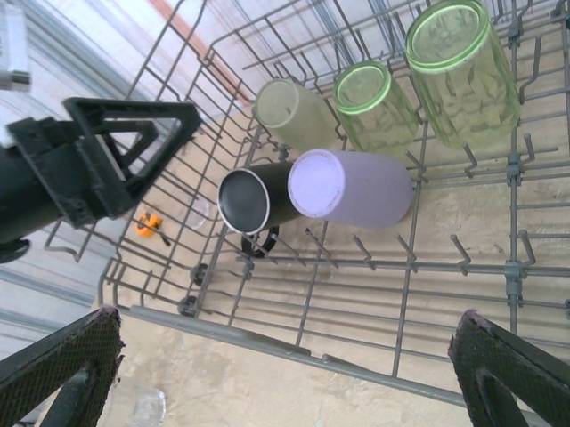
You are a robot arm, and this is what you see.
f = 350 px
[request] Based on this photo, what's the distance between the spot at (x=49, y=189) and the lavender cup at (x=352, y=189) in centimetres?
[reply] About 21.6 cm.
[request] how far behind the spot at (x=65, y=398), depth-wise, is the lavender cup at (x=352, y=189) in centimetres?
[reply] About 21.9 cm.
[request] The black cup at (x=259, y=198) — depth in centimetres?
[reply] About 39.8 cm.
